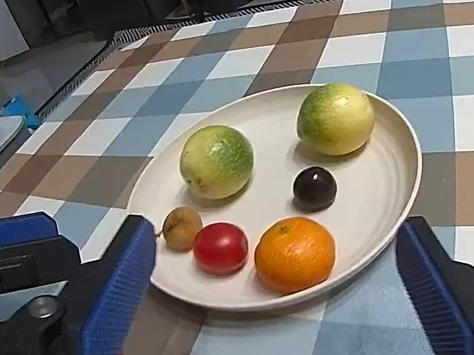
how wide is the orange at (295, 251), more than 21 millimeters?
Yes.
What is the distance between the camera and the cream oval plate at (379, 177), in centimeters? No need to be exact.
26 centimeters or so.
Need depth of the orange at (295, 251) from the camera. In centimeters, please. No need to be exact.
The camera is 20 centimeters from the orange at (295, 251).
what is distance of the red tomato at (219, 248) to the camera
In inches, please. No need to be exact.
9 inches, roughly.
